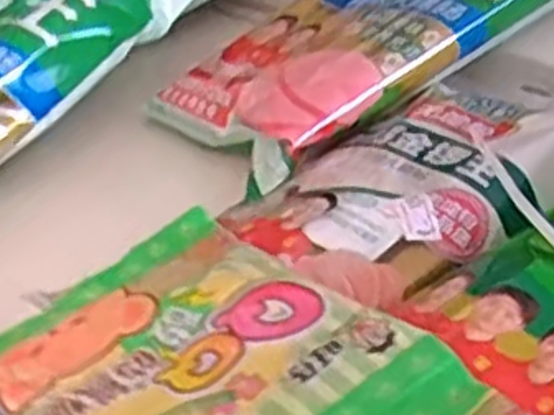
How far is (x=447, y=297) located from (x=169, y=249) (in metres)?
0.092

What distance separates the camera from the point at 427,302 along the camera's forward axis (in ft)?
0.930

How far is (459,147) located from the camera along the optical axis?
0.352 metres

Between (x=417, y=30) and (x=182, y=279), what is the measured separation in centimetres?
15.8

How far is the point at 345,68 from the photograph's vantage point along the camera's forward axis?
387 millimetres

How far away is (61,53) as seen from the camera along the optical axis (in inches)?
16.06

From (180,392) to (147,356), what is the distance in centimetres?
1.9

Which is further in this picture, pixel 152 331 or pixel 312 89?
pixel 312 89

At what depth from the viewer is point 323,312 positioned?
0.270 m

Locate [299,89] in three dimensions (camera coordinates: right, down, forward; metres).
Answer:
(0.009, -0.045, 0.384)

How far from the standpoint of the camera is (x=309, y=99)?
37.9 cm

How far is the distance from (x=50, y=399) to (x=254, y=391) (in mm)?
52

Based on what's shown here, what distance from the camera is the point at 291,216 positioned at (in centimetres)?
33.1

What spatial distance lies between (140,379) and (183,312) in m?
0.025

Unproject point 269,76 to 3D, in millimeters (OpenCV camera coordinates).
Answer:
(-3, -52, 394)

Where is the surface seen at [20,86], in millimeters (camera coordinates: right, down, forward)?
(-100, -48, 398)

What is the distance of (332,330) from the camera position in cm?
26.5

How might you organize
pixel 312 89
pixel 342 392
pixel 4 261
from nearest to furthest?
pixel 342 392, pixel 312 89, pixel 4 261

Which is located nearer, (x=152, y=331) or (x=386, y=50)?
(x=152, y=331)

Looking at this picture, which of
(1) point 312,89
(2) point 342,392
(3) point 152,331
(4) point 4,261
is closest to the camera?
(2) point 342,392

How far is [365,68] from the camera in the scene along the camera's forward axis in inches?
15.14

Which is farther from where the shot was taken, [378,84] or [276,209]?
[378,84]

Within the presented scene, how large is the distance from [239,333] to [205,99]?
160 millimetres
